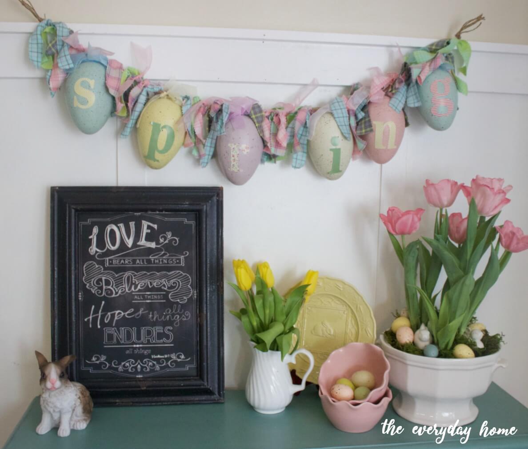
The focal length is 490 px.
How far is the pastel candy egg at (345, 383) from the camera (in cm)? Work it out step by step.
Endpoints: (336, 380), (355, 387)
Actual size ~ 3.9 cm
Size in the image = sqrt((355 - 336)**2 + (387 - 380)**2) = 20 px
Distance from the camera = focal length * actual size / size in the image = 490 * 3.9 / 20 = 95.5 cm
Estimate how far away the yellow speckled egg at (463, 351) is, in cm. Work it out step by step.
Endpoints: (452, 351), (473, 351)
Actual size ~ 4.1 cm
Size in the image = 473 - 452 = 21 px
Distance from the camera = focal length * actual size / size in the image = 490 * 4.1 / 21 = 95.7 cm
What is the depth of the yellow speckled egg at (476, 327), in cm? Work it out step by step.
Endpoints: (468, 326), (485, 327)
Actual size ~ 3.6 cm
Size in the image = sqrt((485 - 468)**2 + (327 - 326)**2) = 17 px
Distance from the camera = focal length * actual size / size in the image = 490 * 3.6 / 17 = 103.8 cm
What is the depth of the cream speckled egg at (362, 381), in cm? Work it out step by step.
Endpoints: (350, 379), (375, 379)
Actual size ~ 4.9 cm
Size in the image = 375 - 350 = 25 px
Distance from the camera = focal length * actual size / size in the image = 490 * 4.9 / 25 = 96.0 cm
